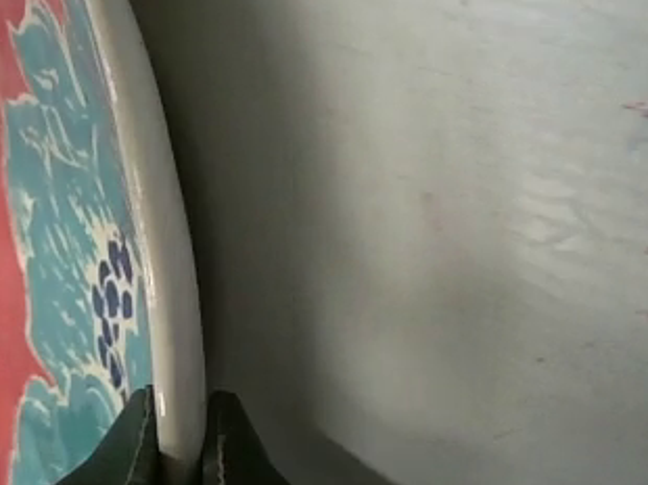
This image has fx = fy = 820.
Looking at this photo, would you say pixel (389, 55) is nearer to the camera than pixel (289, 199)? yep
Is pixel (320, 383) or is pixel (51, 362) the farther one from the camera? pixel (51, 362)
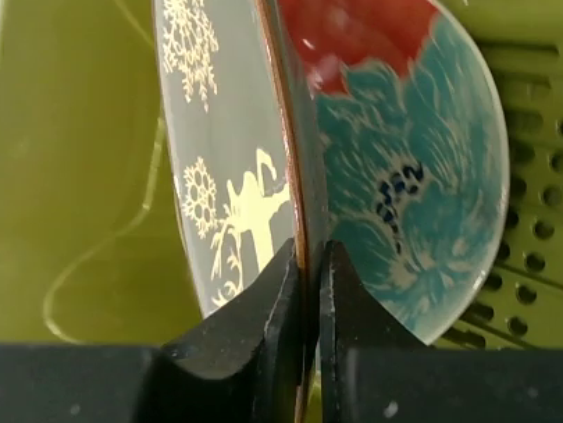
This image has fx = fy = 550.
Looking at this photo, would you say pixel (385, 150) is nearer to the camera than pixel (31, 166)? yep
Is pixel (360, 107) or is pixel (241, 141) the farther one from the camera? pixel (360, 107)
